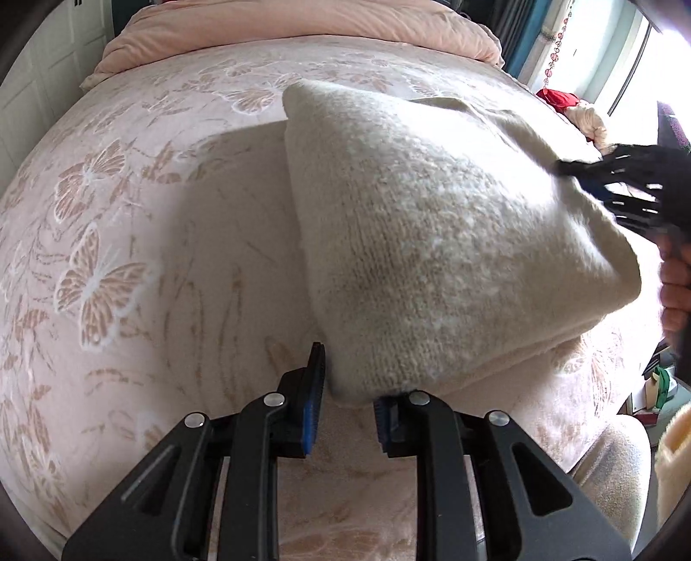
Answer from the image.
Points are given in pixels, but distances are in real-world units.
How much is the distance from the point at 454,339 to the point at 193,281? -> 14.1 cm
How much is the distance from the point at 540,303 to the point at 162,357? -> 19.9 cm
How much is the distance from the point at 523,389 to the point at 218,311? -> 19.2 cm
